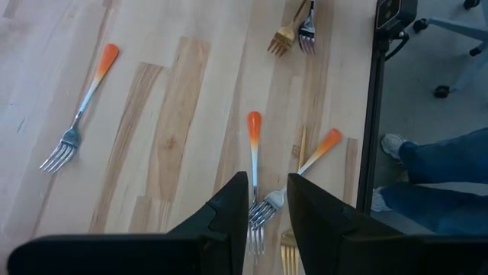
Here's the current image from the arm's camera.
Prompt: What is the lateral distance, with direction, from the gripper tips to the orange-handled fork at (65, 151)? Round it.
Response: 23 centimeters to the left

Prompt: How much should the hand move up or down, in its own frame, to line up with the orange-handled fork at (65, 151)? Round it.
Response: 6 centimeters down

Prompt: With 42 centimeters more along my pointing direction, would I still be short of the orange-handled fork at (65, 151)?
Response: Nope

